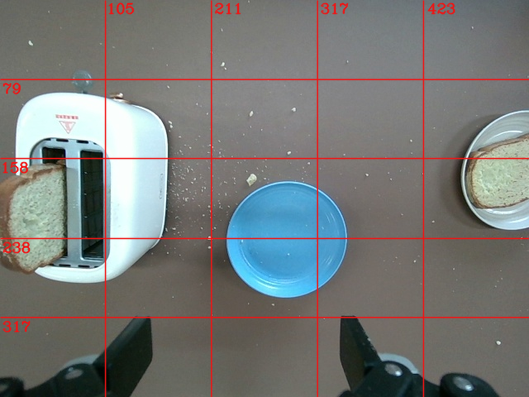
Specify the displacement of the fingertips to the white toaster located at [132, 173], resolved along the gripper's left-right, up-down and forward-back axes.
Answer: left: 14.7 cm / up: 7.7 cm / forward: 21.5 cm
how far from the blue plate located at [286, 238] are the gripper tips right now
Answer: 38.3 cm
